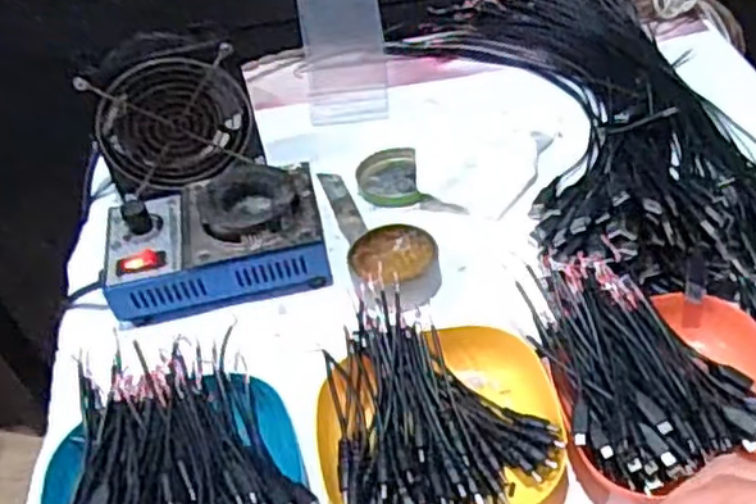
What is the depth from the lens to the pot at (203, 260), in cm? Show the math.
Edges: (103, 269), (320, 221)
Real size parallel to the image plane ≈ 16.1 cm
Size in the image = √((320 − 103)² + (269 − 221)²) = 222 px
Focal length ≈ 830 px
Depth = focal length × real size ÷ size in the image = 830 × 16.1 ÷ 222 = 60.2 cm
